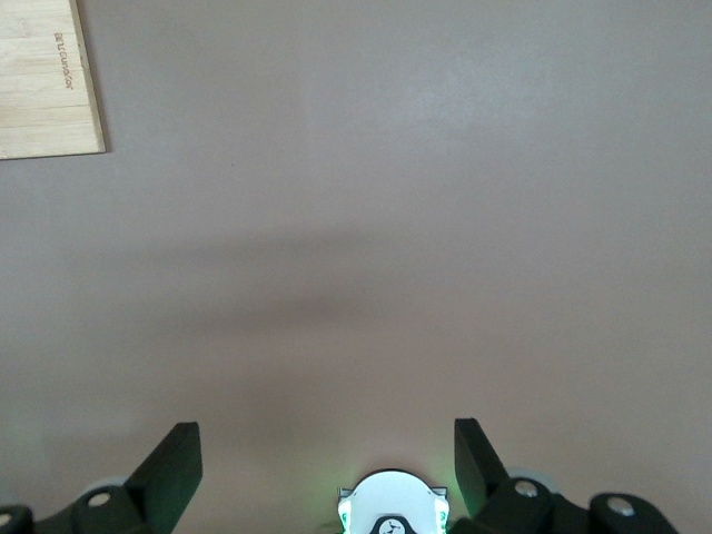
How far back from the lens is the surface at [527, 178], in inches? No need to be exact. 23 in
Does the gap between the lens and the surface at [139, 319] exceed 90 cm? no
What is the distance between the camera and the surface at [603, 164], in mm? 581 mm
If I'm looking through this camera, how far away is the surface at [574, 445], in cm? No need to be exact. 69 cm
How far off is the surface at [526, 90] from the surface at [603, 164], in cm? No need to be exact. 15 cm
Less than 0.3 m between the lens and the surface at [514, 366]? no
